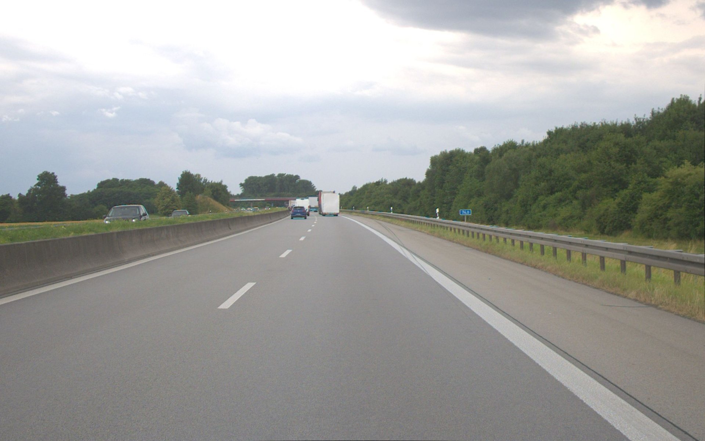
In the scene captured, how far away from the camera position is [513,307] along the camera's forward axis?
741 inches

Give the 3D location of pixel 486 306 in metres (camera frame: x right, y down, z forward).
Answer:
(2.04, 1.35, 18.86)

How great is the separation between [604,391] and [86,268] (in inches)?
727

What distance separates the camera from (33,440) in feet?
27.1

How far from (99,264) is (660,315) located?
49.0ft

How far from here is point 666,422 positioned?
8771mm

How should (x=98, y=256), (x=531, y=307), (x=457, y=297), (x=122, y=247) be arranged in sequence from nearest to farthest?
1. (x=531, y=307)
2. (x=457, y=297)
3. (x=98, y=256)
4. (x=122, y=247)

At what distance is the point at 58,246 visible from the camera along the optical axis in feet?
82.9

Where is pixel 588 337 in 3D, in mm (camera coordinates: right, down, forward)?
(2763, 1391, 14561)

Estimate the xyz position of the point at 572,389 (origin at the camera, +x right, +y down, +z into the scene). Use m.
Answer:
(1.84, 1.42, 10.38)

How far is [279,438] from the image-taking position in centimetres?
825

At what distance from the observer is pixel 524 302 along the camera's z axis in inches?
768

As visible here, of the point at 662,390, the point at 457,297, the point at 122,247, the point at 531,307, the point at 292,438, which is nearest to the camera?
the point at 292,438

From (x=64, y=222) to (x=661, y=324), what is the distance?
19.3 m

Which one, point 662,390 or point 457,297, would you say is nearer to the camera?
point 662,390

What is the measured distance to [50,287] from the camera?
22955 millimetres

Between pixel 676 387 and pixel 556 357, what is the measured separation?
7.27 ft

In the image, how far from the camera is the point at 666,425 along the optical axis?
881 centimetres

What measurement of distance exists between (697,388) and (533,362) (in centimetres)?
211

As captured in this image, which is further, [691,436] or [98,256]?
[98,256]

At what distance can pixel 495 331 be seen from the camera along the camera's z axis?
1518 cm

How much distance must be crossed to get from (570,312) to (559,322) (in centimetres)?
152

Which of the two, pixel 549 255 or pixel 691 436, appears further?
pixel 549 255
